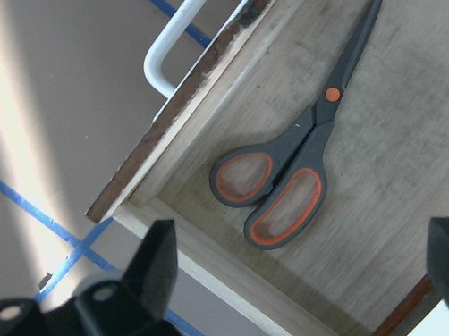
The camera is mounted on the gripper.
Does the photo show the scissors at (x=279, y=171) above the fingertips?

yes

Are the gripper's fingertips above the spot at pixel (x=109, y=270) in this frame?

yes

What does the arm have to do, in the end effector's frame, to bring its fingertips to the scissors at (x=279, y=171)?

left by 0.9 centimeters / down by 2.3 centimeters / forward by 12.8 centimeters

